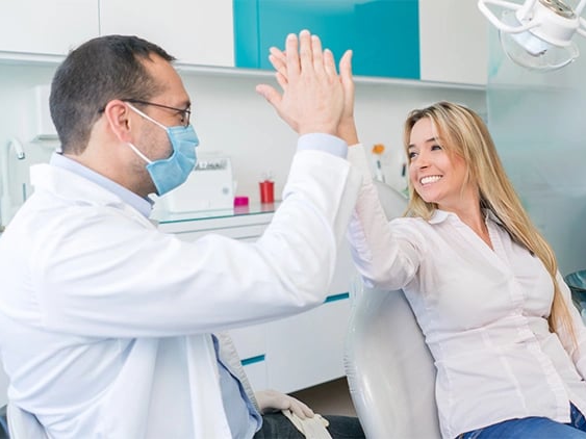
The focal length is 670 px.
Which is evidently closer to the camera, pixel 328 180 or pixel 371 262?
pixel 328 180

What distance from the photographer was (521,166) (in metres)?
2.08

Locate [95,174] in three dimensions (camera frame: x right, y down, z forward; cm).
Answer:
(-32, -7, 109)

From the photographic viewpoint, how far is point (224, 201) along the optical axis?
2660 millimetres

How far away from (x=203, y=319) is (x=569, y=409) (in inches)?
34.5

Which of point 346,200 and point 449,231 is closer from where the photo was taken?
point 346,200

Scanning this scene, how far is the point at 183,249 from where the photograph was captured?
0.92 m

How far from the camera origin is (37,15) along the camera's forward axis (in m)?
2.20

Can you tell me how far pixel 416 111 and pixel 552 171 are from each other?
64cm

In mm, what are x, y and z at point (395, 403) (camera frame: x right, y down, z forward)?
(202, 363, 1323)

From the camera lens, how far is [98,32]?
2344mm

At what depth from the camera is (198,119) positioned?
2926 millimetres

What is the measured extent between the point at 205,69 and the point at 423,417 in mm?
1714

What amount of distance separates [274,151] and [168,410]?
2.25 m

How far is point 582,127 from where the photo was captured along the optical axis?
79.0 inches

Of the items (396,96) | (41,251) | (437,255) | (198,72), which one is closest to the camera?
(41,251)

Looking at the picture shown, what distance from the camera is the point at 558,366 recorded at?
1452mm

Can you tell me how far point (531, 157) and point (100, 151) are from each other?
4.69 ft

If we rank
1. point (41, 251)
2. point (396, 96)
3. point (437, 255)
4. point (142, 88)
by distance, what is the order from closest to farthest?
point (41, 251), point (142, 88), point (437, 255), point (396, 96)

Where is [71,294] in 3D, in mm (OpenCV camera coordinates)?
(-297, 101, 910)

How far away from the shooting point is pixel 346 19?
9.98 feet

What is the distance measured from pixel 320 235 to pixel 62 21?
168 centimetres

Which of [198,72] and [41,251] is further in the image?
[198,72]
